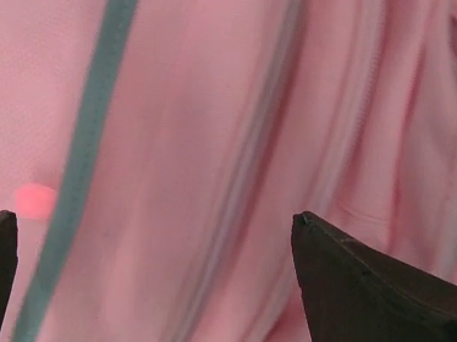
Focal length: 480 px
How far forward, along the gripper's axis, is the bag seen at (154, 60) from the tips of the jaws? No need to be exact.
Answer:
Around 5 cm
Does the direction the gripper faces take it within 5 cm of the bag seen at (154, 60)?
Answer:
Yes
